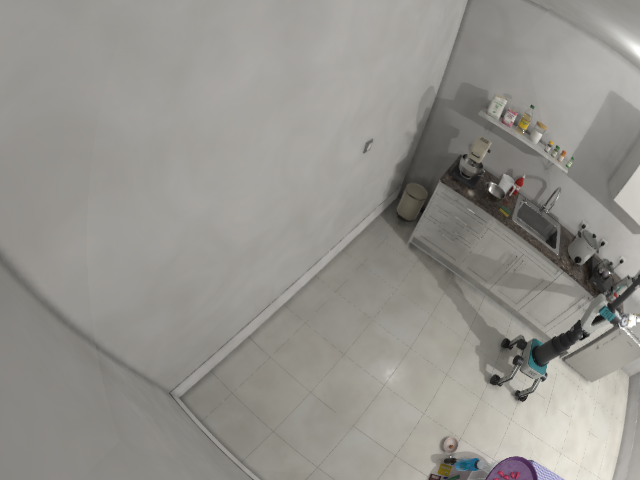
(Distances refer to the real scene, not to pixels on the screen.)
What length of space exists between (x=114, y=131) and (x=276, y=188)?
0.825m

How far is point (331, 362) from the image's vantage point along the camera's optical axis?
2119 mm

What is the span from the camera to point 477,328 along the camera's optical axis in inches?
95.88

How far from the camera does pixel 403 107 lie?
1974mm

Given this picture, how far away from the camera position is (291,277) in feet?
7.180

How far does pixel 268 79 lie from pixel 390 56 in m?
0.888

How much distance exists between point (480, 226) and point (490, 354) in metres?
1.180

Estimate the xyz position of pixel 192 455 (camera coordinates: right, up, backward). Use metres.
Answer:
(-0.507, -0.857, -0.886)

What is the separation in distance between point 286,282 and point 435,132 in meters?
2.020

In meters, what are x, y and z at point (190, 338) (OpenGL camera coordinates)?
(-0.716, -0.545, -1.473)

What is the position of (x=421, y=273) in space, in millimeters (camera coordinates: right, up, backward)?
(990, -327, -2767)

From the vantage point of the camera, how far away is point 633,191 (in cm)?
132.0

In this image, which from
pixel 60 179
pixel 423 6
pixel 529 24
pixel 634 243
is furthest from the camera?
pixel 634 243

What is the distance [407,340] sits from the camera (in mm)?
2303

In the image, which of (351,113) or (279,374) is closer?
(351,113)

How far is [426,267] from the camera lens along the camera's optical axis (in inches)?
111.11

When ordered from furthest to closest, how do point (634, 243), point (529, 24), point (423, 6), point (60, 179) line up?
point (634, 243) → point (529, 24) → point (423, 6) → point (60, 179)

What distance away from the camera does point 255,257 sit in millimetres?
1565

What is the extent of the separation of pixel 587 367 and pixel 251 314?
3388mm

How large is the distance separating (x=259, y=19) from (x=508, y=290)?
2.831 meters

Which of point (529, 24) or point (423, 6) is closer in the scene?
point (423, 6)

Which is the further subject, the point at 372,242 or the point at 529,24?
the point at 372,242

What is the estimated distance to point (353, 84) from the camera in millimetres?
1301
